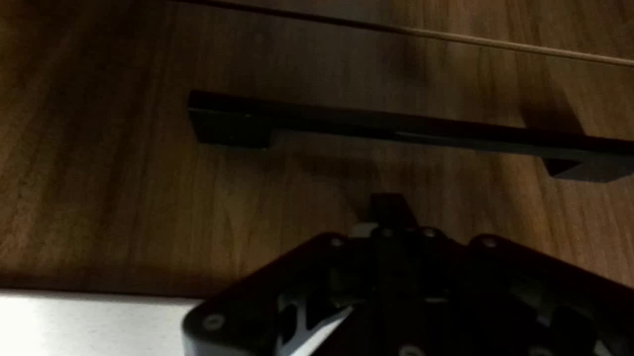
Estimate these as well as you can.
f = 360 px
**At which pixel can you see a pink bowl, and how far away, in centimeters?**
This image doesn't seem to have a pink bowl in it.

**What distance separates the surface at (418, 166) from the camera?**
approximately 19.3cm

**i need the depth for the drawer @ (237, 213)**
approximately 17.1cm

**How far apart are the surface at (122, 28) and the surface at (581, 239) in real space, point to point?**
approximately 27.6cm

